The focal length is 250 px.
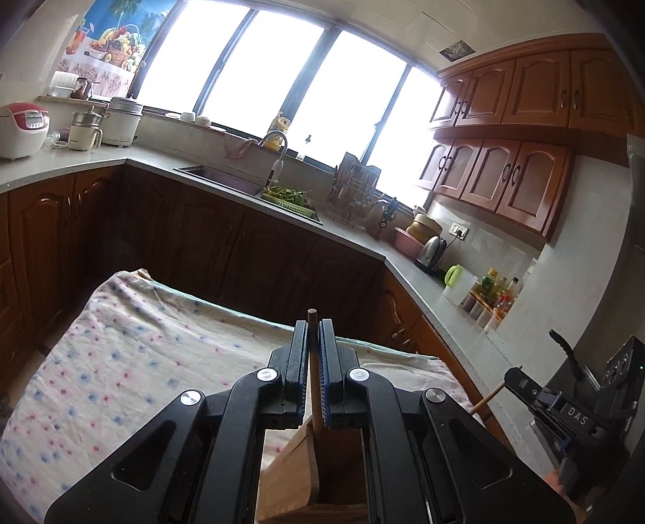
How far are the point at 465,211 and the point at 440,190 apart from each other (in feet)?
0.81

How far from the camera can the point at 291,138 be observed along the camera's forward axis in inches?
62.69

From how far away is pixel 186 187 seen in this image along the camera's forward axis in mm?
1004

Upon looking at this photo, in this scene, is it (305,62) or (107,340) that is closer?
(107,340)

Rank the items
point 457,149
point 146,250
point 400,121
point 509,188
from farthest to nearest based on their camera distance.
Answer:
point 400,121 > point 457,149 > point 146,250 > point 509,188

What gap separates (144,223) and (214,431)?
1.31m

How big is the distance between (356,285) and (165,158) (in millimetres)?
1336

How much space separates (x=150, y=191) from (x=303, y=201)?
79.7 cm

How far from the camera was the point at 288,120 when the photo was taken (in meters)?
1.48

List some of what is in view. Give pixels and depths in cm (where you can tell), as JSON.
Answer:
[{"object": "sink", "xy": [220, 177]}, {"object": "thin wooden stick", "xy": [313, 363]}, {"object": "wooden utensil box", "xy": [290, 476], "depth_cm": 13.9}, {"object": "flower-print cloth", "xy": [133, 363], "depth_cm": 24.1}, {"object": "dish rack", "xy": [355, 190], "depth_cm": 145.0}]

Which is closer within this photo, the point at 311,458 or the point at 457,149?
the point at 311,458

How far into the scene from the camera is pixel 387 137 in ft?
5.50

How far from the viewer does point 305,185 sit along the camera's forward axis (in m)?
1.55

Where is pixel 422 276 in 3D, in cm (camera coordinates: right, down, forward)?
(58.3, 6.3, 120.0)

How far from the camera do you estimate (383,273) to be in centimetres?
118.1

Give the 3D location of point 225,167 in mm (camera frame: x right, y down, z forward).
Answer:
(-553, -637, 1474)

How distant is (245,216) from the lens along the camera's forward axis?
109.3 cm

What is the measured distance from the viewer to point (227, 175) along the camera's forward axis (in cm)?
144.3
